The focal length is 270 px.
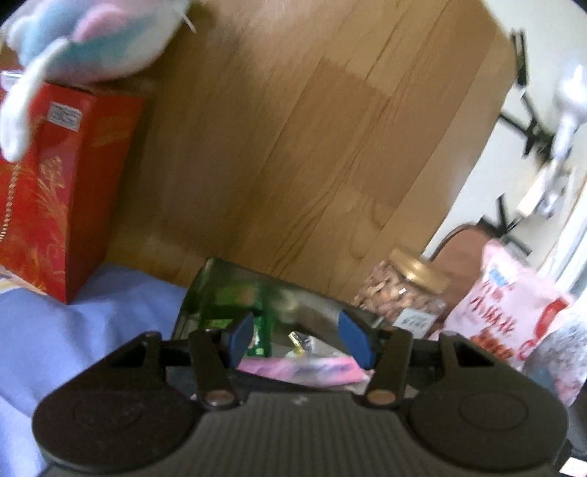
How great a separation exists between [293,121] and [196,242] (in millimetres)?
183

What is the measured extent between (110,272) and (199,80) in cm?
22.7

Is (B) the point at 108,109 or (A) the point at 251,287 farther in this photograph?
(A) the point at 251,287

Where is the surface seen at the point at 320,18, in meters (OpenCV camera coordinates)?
(0.020, -0.242, 0.206)

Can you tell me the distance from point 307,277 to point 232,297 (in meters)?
0.147

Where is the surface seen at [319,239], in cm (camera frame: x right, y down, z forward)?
(2.4, -1.6, 34.9)

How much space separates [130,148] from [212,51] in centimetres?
13.9

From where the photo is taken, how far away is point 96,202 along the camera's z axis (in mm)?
202

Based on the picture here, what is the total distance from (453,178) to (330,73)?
0.218 meters

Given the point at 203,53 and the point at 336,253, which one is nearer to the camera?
the point at 203,53

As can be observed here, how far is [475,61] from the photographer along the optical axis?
0.765ft

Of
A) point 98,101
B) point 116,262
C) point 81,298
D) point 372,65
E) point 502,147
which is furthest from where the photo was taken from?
point 502,147

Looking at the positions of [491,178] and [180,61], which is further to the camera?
[491,178]

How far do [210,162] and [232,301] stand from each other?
0.151 metres

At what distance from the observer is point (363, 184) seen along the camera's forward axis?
315mm

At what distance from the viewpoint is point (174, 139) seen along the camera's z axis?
0.843 feet

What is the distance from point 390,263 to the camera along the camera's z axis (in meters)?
0.333

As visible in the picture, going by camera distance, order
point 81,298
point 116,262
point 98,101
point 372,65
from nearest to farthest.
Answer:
point 98,101 < point 81,298 < point 372,65 < point 116,262

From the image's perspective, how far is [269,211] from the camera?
32.0 cm

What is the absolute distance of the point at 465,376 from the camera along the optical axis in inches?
2.42

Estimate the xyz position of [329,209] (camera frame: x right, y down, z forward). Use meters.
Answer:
(0.035, -0.051, 0.328)

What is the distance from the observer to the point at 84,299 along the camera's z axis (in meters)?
0.203

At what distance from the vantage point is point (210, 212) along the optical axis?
12.08 inches
